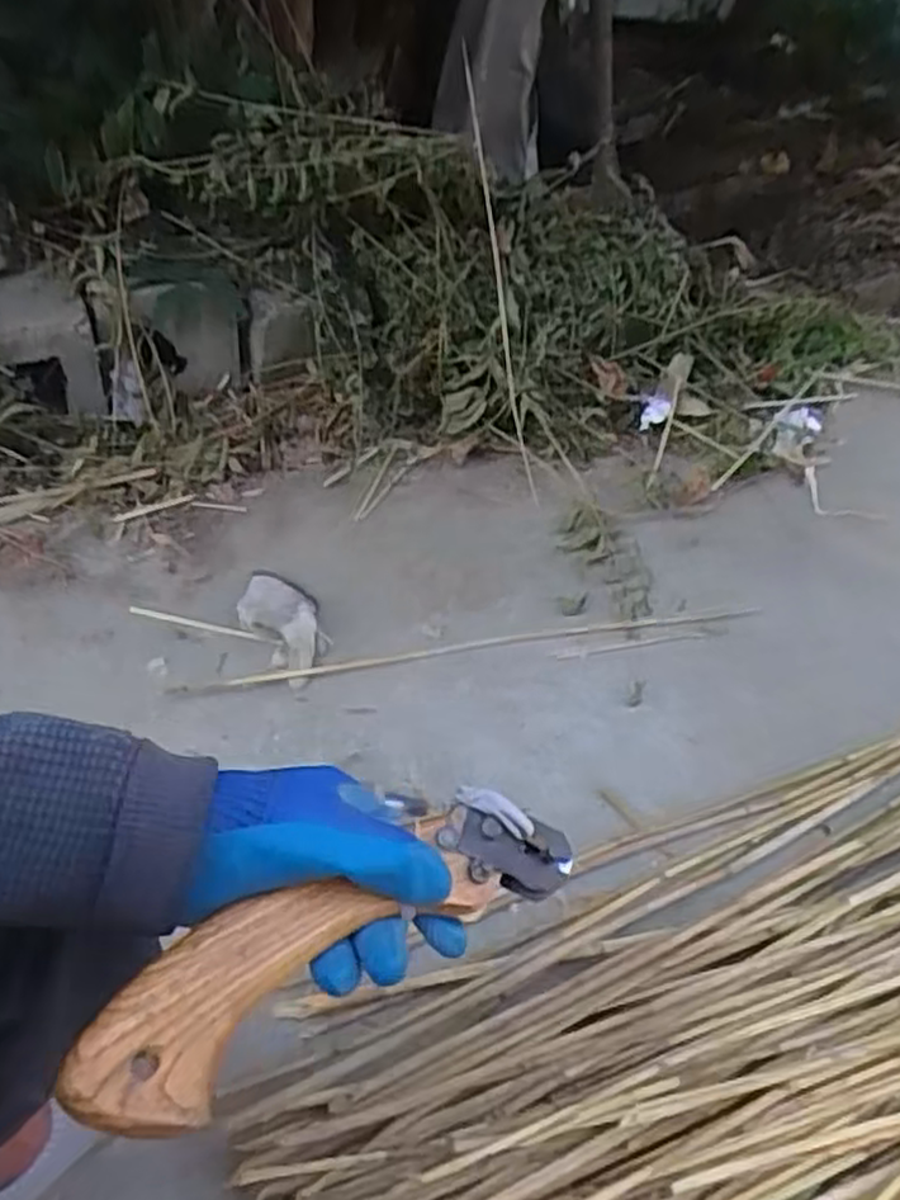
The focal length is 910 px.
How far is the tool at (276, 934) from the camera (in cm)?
37.2
